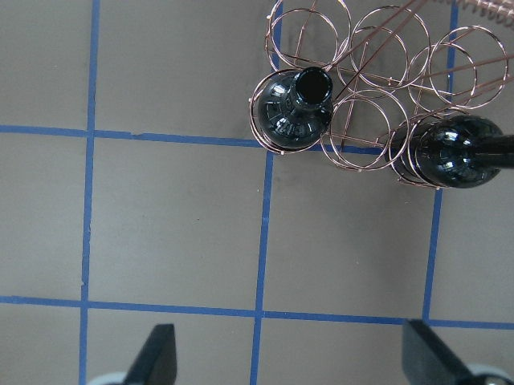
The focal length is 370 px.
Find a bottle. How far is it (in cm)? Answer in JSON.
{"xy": [309, 110], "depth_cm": 26.2}
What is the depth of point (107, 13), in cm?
49.0
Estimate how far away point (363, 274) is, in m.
0.525
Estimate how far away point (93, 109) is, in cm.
50.0
